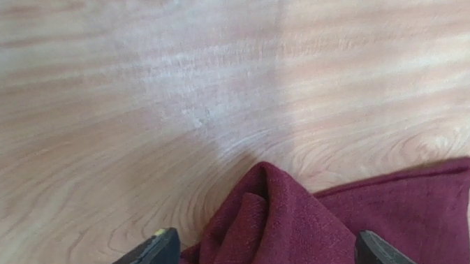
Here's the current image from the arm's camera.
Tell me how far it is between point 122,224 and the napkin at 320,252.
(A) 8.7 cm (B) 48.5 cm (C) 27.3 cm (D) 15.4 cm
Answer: A
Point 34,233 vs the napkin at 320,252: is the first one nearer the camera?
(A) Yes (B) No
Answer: A
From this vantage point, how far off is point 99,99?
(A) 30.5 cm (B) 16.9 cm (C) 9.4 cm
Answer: B
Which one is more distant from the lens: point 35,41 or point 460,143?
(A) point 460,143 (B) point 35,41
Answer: A
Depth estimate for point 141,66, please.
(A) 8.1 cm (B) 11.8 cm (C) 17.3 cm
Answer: C
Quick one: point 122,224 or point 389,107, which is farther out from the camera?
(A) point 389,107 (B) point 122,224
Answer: A
